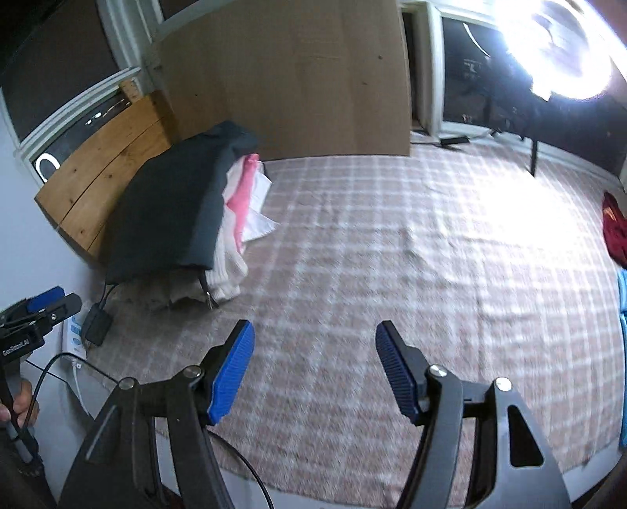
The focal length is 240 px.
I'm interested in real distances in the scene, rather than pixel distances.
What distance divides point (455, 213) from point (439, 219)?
36mm

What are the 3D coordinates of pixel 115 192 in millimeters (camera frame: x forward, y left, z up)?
(378, 427, 149)

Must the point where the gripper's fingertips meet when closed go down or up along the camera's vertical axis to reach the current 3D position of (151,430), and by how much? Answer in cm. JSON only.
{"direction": "down", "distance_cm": 2.1}

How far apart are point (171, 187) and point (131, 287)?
0.168m

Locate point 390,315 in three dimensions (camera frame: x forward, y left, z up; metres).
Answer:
(0.269, -0.092, -0.065)

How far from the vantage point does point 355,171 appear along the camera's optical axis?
17.35 inches

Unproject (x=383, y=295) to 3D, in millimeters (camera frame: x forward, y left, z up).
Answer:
(287, -87, -43)

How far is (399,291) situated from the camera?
28.5cm

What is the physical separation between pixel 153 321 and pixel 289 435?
0.281 m

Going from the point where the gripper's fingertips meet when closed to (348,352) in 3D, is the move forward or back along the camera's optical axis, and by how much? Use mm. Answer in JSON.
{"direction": "forward", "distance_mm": 125}

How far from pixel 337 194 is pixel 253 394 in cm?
33.8

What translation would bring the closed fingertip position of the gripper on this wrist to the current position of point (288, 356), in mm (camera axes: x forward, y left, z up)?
(135, 29, -75)

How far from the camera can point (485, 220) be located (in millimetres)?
317

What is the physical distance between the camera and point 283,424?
0.217 metres

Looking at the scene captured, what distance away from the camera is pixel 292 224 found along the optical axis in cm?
38.8

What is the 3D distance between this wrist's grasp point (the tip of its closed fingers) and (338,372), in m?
0.145

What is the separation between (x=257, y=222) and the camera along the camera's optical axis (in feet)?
1.202

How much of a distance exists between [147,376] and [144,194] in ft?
0.955

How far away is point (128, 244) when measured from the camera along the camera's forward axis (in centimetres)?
28.7

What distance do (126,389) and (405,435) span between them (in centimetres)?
24.4

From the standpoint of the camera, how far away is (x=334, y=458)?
0.184 meters

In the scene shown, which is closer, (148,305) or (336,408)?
(336,408)

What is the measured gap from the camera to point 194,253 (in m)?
0.243

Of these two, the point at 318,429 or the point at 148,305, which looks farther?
the point at 148,305

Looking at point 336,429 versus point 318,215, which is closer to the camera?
point 336,429
